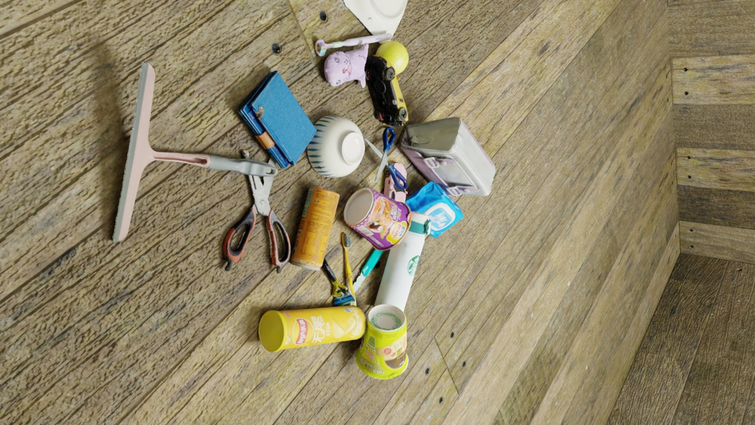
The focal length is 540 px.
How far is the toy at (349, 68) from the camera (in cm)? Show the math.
Edge pixels: (323, 65), (365, 65)
Actual size ≈ 7.7 cm
Apparent size = 365 − 323 = 42 px
Depth = focal length × actual size / apparent size = 540 × 7.7 / 42 = 99.0 cm
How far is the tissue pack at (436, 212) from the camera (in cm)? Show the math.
Edge pixels: (420, 188), (450, 228)
Actual size ≈ 11.2 cm
Apparent size = √((450 − 420)² + (228 − 188)²) = 50 px
Depth = focal length × actual size / apparent size = 540 × 11.2 / 50 = 121.0 cm
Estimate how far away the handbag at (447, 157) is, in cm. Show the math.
Edge pixels: (422, 122), (484, 195)
Actual size ≈ 21.1 cm
Apparent size = √((484 − 422)² + (195 − 122)²) = 96 px
Depth = focal length × actual size / apparent size = 540 × 21.1 / 96 = 118.7 cm
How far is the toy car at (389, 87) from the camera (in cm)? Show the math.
Edge pixels: (377, 56), (394, 126)
Actual size ≈ 14.3 cm
Apparent size = √((394 − 377)² + (126 − 56)²) = 72 px
Depth = focal length × actual size / apparent size = 540 × 14.3 / 72 = 107.2 cm
